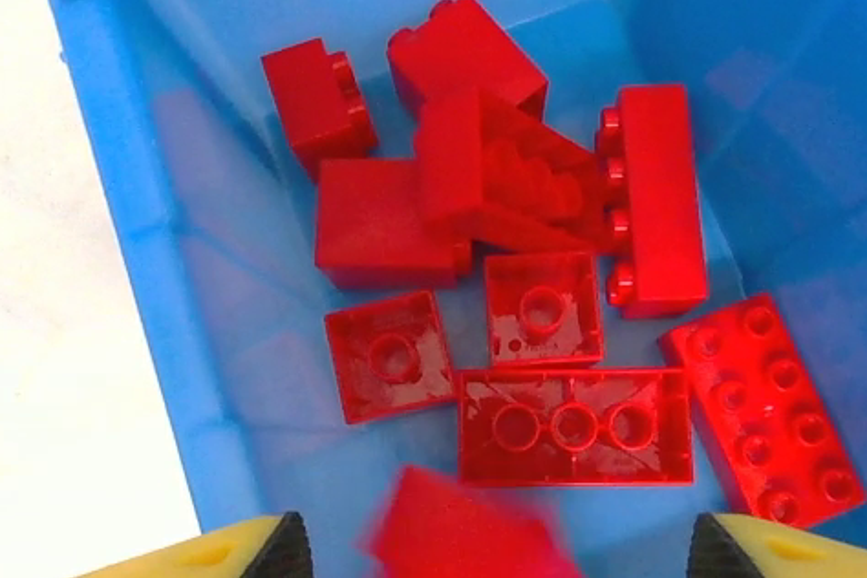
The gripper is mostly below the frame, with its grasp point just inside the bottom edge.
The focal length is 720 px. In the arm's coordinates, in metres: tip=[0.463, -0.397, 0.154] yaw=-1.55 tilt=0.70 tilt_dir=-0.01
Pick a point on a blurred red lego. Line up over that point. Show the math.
Blurred red lego: at (478, 569)
Where the gripper would land: (491, 516)
Gap right in the picture: about -0.003 m
Gap up in the picture: about -0.012 m
Picture right, in the arm's axes = (cos(yaw), sin(yaw)) = (cos(-1.55), sin(-1.55)) = (0.021, -1.000)
Picture up, in the arm's axes = (-sin(yaw), cos(yaw)) = (1.000, 0.021)
Move = gap right * picture right + gap up * picture up = -0.003 * (0.021, -1.000) + (-0.012) * (1.000, 0.021) = (-0.012, 0.003) m
Target = tip + move = (0.463, -0.397) + (-0.012, 0.003) = (0.451, -0.394) m
Distance to move = sqrt((-0.012)^2 + 0.003^2) = 0.012 m
Lined up before moving (within 0.02 m)? 0.012 < 0.02, so yes
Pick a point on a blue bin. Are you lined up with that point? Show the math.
Blue bin: at (141, 176)
Where the gripper would land: (491, 516)
Gap right in the picture: about -0.062 m
Gap up in the picture: about 0.060 m
Picture right, in the arm's axes = (cos(yaw), sin(yaw)) = (cos(-1.55), sin(-1.55)) = (0.021, -1.000)
Picture up, in the arm's axes = (-sin(yaw), cos(yaw)) = (1.000, 0.021)
Move = gap right * picture right + gap up * picture up = -0.062 * (0.021, -1.000) + 0.060 * (1.000, 0.021) = (0.059, 0.063) m
Target = tip + move = (0.463, -0.397) + (0.059, 0.063) = (0.522, -0.334) m
Distance to move = sqrt(0.059^2 + 0.063^2) = 0.086 m
Lined up (within 0.02 m)? 0.086 >= 0.02, so no
